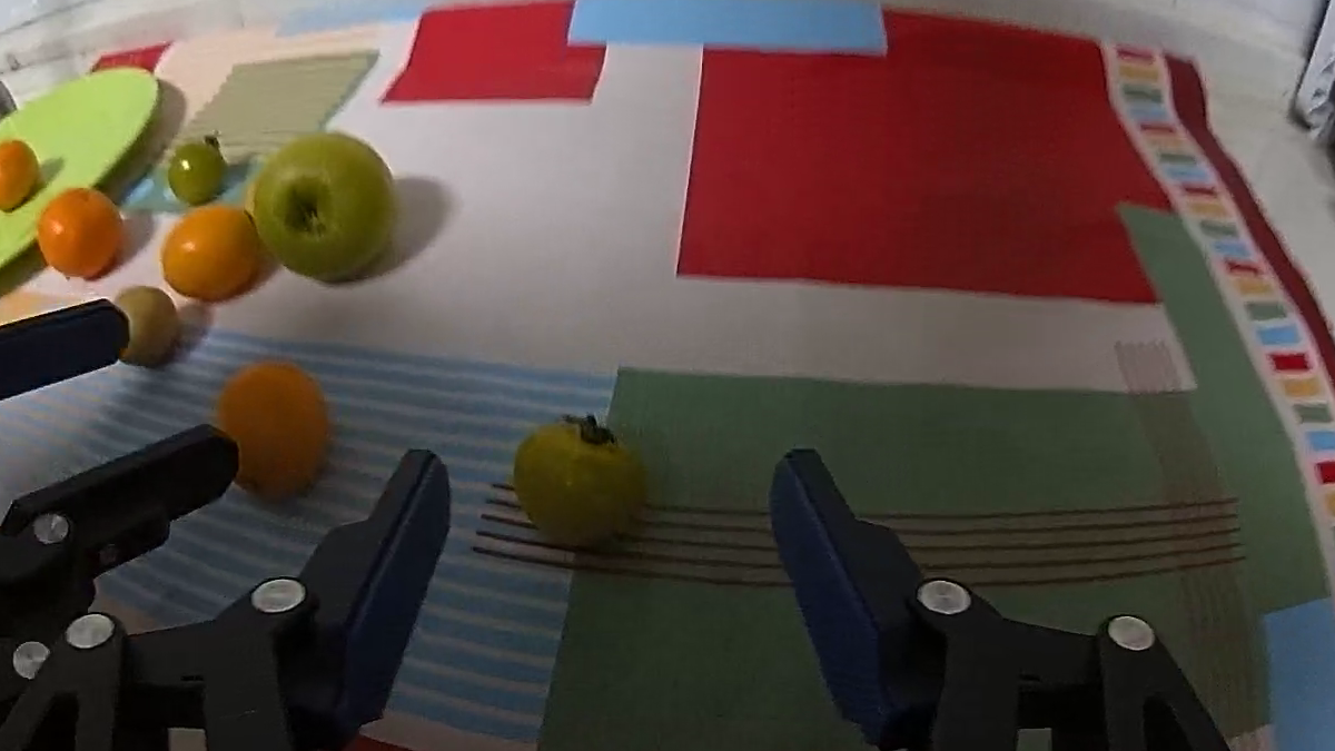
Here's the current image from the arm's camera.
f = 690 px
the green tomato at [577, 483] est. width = 0.029 m
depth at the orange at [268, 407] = 0.151 m
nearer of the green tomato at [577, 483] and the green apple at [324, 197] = the green tomato
